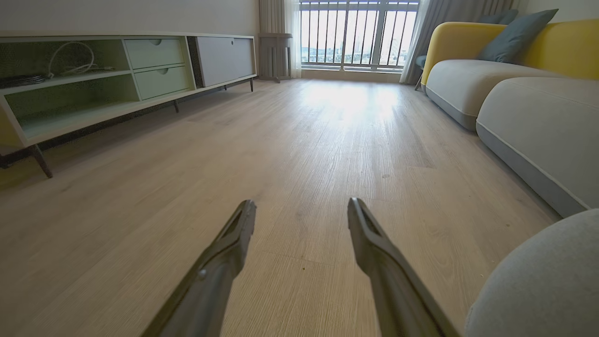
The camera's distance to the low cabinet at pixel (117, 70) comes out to one hundred thirteen centimetres.
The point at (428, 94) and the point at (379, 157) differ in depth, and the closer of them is the point at (379, 157).
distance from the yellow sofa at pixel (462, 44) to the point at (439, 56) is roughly twenty centimetres
